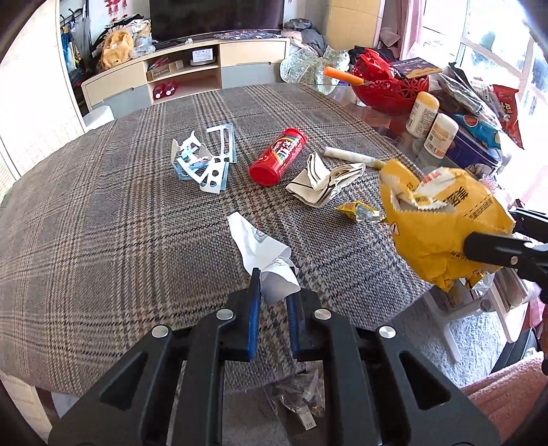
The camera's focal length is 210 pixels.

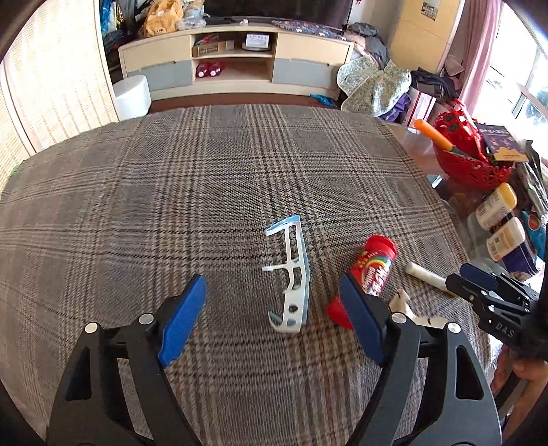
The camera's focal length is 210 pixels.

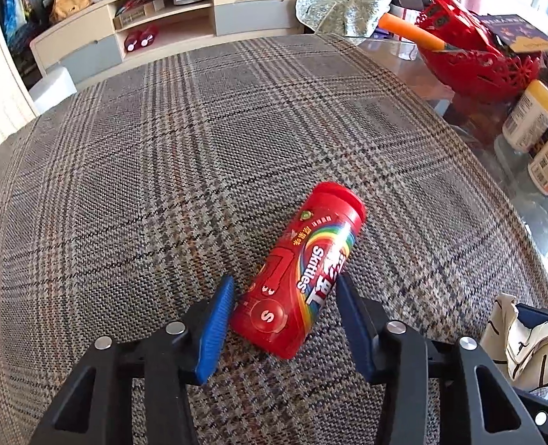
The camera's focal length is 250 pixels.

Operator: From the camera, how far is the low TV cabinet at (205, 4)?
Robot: 0.865 m
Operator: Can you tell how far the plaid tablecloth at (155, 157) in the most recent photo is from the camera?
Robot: 0.180 m
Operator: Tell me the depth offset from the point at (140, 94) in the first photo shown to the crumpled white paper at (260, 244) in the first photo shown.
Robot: -0.871 m
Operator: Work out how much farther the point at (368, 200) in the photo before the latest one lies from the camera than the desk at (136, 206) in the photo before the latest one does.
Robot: 0.044 m
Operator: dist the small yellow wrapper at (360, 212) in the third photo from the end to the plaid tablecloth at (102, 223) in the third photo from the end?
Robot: 0.280 m
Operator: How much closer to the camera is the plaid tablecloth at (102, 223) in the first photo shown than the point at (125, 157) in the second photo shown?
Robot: 0.060 m
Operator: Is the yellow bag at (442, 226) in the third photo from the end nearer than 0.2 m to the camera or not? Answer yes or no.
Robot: yes
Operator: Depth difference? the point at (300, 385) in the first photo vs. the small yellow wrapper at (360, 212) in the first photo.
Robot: 0.132 m
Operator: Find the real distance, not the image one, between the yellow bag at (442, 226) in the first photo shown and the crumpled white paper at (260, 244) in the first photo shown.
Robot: 0.124 m
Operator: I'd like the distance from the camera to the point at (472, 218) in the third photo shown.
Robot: 0.155 m
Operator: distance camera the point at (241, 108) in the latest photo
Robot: 0.208 m
